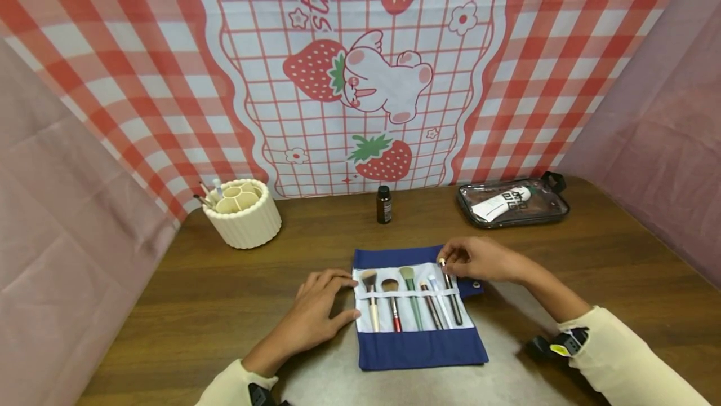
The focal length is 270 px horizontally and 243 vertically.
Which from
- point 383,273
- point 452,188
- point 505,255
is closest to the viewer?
point 505,255

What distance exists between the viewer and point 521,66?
0.506m

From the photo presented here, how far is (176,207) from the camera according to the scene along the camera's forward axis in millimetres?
609

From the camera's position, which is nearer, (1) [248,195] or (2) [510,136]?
(1) [248,195]

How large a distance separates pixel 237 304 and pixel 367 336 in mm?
237

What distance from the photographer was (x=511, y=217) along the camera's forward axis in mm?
575

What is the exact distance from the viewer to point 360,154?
58.9cm

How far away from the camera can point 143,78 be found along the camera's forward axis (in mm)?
442

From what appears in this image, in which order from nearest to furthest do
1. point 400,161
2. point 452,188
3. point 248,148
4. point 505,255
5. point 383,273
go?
point 505,255
point 383,273
point 248,148
point 400,161
point 452,188

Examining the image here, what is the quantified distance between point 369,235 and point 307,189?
0.680 ft

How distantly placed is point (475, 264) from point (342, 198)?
38.6cm

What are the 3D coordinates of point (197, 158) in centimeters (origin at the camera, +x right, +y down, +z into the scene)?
(-33.9, -10.2, 56.8)

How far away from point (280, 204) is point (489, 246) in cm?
49.2

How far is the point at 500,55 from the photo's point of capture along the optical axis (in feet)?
1.570

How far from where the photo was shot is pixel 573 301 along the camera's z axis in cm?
34.8

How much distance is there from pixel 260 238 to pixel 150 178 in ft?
0.822

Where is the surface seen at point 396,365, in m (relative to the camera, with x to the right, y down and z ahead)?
(0.051, 0.258, 0.388)

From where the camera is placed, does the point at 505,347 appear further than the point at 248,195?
No

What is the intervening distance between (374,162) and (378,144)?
0.053m

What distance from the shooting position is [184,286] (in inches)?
19.82

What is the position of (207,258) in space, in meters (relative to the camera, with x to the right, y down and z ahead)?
(-0.310, 0.125, 0.553)

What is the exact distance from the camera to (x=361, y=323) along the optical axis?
440 mm

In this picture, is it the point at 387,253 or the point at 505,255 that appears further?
the point at 387,253
